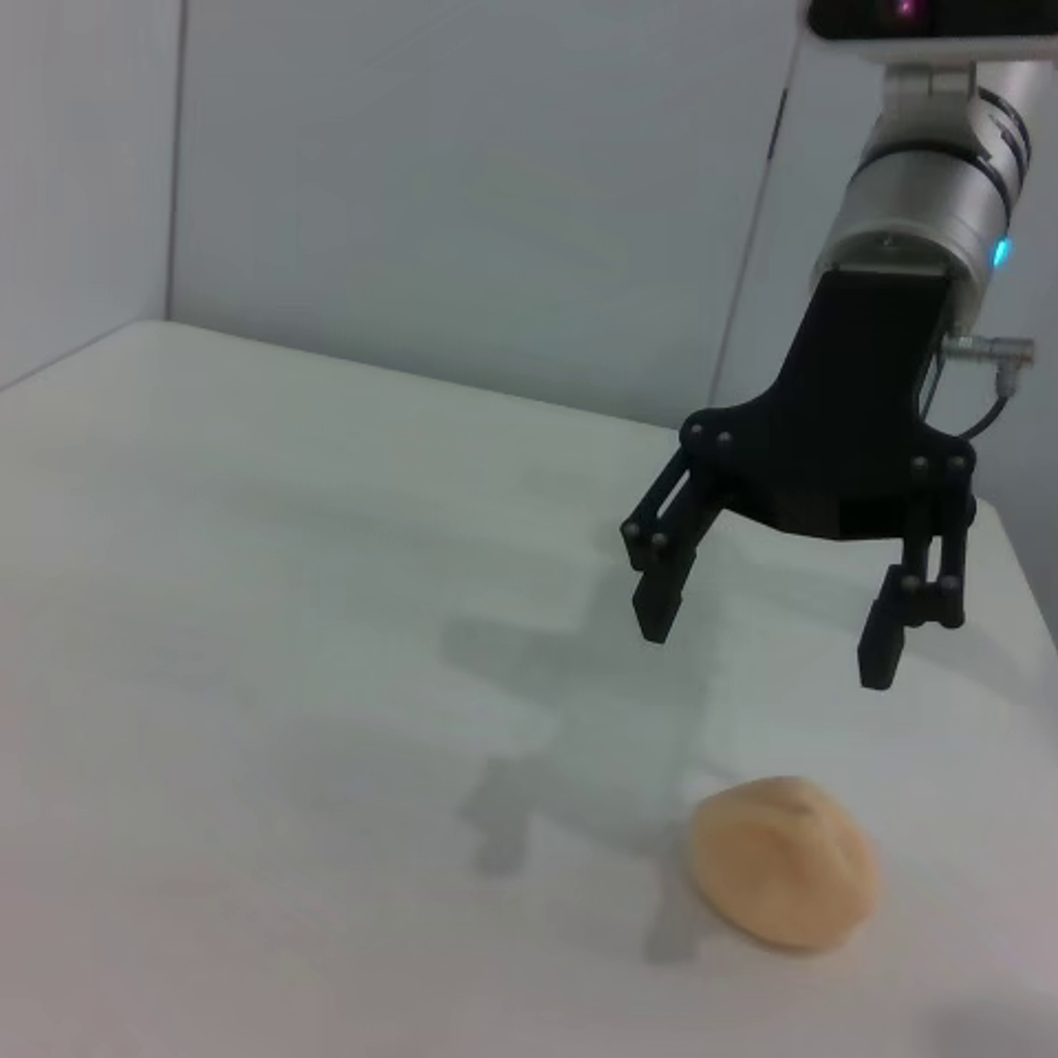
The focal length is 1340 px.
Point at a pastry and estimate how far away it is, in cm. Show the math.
Location: (785, 862)
Endpoints: (721, 917), (842, 808)
Size in the image = sqrt((842 - 721)^2 + (917 - 808)^2) = 163 px
Physical size ≈ 5.3 cm
Depth = focal length * physical size / size in the image = 1340 * 5.3 / 163 = 43.6 cm
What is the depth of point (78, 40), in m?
0.747
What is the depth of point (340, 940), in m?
0.406
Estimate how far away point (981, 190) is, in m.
0.425
